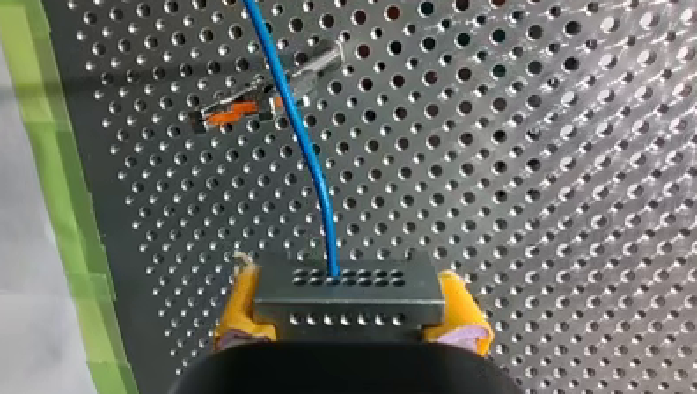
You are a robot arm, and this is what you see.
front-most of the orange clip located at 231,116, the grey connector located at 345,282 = grey connector
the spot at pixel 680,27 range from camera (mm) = 295
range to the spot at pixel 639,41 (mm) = 301
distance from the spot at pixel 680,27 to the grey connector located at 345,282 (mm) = 277
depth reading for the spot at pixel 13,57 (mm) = 376
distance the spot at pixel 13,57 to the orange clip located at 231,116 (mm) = 281
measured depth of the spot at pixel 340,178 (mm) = 365
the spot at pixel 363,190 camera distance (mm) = 368
